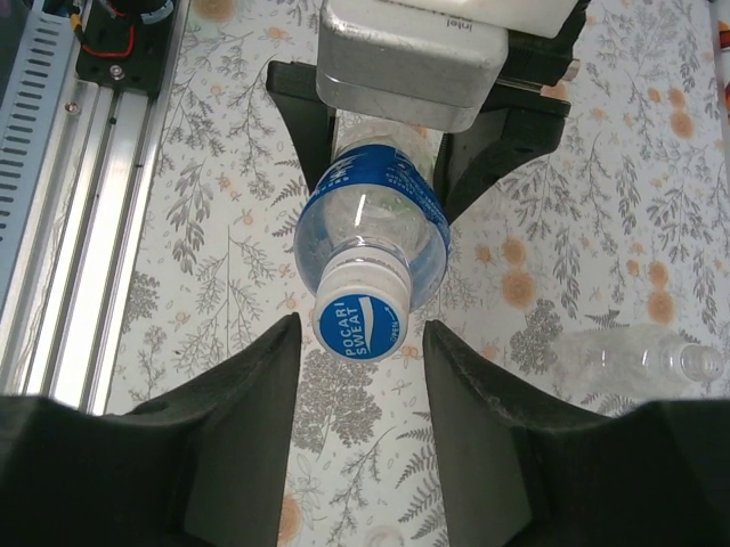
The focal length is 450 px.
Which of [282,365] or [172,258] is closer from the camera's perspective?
[282,365]

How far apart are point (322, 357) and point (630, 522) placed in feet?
1.269

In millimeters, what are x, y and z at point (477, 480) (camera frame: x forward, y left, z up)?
(78, -19, -37)

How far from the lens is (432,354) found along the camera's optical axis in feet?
0.418

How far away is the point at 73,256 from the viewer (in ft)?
1.244

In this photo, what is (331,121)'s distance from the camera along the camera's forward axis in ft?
0.585

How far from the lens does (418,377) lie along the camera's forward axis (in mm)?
437

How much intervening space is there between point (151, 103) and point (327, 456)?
0.369m

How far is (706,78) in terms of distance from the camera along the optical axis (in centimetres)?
63.7

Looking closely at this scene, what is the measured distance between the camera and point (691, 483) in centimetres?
3.3

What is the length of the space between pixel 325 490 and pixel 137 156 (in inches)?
13.66

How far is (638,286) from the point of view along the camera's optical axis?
53.0 centimetres

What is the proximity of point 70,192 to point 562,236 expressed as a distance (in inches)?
19.79

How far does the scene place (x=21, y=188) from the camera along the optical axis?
37.9 centimetres

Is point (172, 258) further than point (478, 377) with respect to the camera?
Yes

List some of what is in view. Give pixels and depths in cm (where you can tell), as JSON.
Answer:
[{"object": "aluminium rail", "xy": [69, 228], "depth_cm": 38.3}, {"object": "plain clear plastic bottle", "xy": [639, 356]}]

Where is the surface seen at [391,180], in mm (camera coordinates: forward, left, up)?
(166, -9, 34)

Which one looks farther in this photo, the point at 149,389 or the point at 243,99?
the point at 243,99
